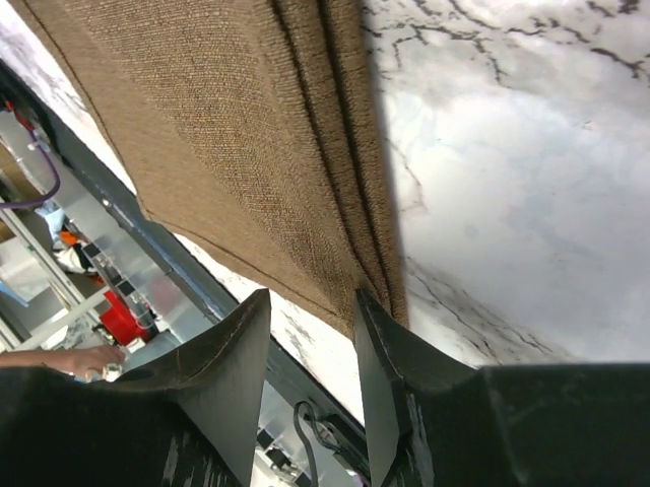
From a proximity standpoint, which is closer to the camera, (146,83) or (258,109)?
(258,109)

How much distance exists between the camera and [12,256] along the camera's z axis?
195.8cm

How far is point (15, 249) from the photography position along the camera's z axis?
1.982 m

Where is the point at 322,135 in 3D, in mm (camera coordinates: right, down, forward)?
(-1, -29, 105)

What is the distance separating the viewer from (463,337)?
0.459ft

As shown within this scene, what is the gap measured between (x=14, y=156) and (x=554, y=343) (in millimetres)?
1054

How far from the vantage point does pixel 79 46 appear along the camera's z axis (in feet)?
0.674

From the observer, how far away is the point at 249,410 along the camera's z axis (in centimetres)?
10.6

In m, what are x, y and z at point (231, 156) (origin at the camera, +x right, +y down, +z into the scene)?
(-0.038, -0.035, 0.155)

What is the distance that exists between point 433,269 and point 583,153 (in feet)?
0.199

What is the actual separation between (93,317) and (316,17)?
229.3 centimetres

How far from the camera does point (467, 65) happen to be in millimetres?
81

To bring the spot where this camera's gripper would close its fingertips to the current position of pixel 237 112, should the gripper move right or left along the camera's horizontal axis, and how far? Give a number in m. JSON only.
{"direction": "left", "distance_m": 0.024}

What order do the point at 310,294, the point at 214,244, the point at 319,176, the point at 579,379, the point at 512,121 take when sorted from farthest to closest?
the point at 214,244 > the point at 310,294 > the point at 319,176 > the point at 512,121 > the point at 579,379

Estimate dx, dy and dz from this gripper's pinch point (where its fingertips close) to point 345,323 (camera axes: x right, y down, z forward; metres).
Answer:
(0.014, 0.016, 0.033)

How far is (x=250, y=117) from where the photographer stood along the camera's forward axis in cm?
13.1

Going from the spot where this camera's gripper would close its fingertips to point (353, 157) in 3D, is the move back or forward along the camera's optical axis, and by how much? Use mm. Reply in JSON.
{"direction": "back", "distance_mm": 38}

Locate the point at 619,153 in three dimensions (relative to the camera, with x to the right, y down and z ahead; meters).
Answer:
(0.053, -0.017, 0.072)

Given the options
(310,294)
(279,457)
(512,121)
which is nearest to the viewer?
(512,121)

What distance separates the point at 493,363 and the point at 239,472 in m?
0.090

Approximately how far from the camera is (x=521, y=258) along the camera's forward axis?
10.1 centimetres

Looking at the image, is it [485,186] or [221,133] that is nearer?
[485,186]

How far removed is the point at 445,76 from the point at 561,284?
0.058m

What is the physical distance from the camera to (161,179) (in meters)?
0.245

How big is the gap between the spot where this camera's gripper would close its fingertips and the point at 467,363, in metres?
0.064

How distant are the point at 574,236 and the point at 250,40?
88 millimetres
